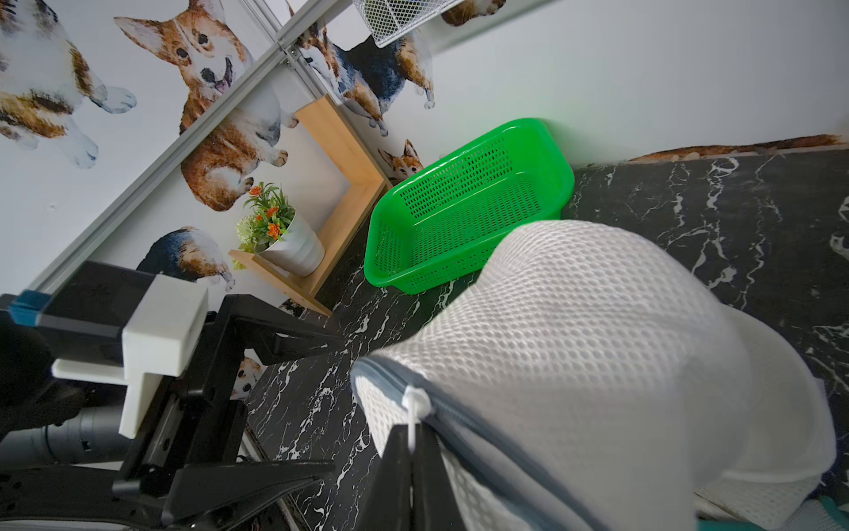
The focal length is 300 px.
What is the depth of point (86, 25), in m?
0.519
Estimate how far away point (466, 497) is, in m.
0.082
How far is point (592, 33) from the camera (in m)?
0.421
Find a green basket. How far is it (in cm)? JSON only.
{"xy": [502, 183], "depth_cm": 63.9}
